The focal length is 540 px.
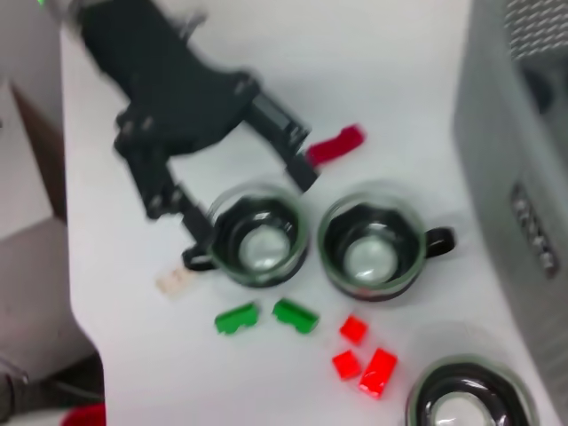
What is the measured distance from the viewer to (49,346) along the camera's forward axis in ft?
3.436

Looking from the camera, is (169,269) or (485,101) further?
(169,269)

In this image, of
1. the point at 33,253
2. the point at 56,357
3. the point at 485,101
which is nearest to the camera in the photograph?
the point at 485,101

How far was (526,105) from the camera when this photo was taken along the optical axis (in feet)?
0.897

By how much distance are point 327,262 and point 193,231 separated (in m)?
0.103

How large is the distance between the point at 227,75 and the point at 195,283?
0.189 metres

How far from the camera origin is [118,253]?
44.4cm

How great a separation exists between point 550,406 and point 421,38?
322mm

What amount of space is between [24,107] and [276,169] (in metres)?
0.555

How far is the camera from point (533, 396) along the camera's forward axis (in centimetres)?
35.9

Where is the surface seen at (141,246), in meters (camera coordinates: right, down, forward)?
(-0.122, 0.026, 0.443)

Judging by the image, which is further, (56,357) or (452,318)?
(56,357)

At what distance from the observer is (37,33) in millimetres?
682

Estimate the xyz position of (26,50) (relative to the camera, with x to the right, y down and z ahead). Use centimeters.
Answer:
(-34.1, -21.3, 70.3)

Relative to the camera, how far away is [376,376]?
0.363 m

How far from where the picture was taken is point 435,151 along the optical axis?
44.3 cm

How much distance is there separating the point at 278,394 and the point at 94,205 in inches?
8.89

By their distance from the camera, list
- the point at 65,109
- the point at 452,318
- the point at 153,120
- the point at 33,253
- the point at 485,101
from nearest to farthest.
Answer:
the point at 153,120
the point at 485,101
the point at 452,318
the point at 65,109
the point at 33,253

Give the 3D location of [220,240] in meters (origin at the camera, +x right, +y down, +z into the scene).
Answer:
(-0.053, 0.019, 0.409)

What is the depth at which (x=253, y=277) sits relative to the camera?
14.72 inches

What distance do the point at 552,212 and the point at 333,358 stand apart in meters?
0.178

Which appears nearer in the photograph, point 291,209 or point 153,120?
point 153,120

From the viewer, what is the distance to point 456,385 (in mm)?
361
